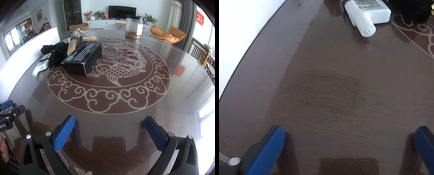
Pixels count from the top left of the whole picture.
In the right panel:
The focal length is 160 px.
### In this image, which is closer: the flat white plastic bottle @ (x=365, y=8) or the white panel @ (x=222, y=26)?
white panel

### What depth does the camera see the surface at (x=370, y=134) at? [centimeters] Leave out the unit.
11.6

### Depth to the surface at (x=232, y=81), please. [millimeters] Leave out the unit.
163

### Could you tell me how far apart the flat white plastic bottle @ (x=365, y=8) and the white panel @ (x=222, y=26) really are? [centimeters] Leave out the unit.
16.7

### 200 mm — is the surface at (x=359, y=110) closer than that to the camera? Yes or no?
yes

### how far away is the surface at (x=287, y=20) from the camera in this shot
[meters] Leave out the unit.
0.203

